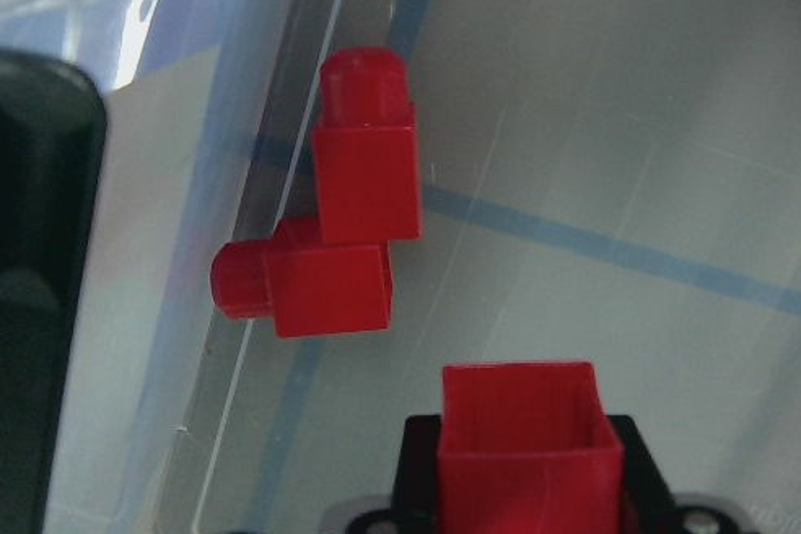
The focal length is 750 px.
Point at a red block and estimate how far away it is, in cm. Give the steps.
Location: (565, 528)
Edges: (438, 470), (621, 470)
Span in pixels = 621 - 438 = 183 px
Real span: about 3.2 cm
Depth = focal length * real span / span in pixels = 750 * 3.2 / 183 = 13.1 cm
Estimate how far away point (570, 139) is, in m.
0.269
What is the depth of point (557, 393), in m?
0.157
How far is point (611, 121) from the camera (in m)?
0.268
